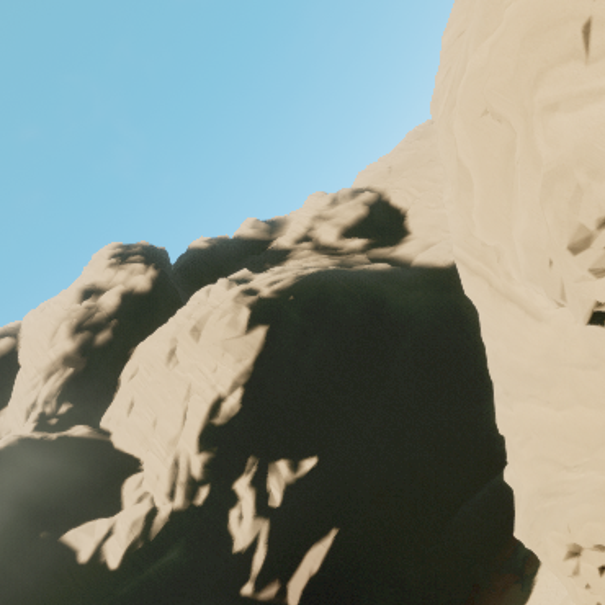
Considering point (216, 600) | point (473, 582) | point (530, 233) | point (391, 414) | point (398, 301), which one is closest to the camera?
point (530, 233)

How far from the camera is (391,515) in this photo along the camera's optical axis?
48971mm

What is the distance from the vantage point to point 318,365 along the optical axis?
187 ft

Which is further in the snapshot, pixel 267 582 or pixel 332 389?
pixel 332 389

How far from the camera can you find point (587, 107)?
16.1 m

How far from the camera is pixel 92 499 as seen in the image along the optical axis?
54.3 meters

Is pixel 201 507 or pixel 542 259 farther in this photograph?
pixel 201 507

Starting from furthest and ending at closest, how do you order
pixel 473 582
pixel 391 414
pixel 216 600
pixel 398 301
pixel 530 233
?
1. pixel 398 301
2. pixel 391 414
3. pixel 473 582
4. pixel 216 600
5. pixel 530 233

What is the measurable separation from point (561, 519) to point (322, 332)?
123 ft

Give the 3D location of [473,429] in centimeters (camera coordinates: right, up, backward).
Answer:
(1614, -1230, -5402)

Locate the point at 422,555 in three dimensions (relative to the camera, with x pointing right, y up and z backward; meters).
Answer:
(10.11, -22.16, -48.46)

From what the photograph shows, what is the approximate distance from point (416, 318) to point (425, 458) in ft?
57.0

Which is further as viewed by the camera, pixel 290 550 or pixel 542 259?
pixel 290 550

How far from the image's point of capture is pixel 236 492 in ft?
161

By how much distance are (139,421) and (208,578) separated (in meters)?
17.8

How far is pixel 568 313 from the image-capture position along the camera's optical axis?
22952mm

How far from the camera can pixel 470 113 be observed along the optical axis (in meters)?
20.8

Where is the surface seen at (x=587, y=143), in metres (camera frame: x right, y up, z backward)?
(8.18, 4.69, -16.38)

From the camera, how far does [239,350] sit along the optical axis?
5272 centimetres

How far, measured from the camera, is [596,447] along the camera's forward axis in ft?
76.0

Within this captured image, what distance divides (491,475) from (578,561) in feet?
95.8

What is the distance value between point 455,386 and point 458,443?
7330 millimetres

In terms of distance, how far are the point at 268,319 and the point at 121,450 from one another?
859 inches
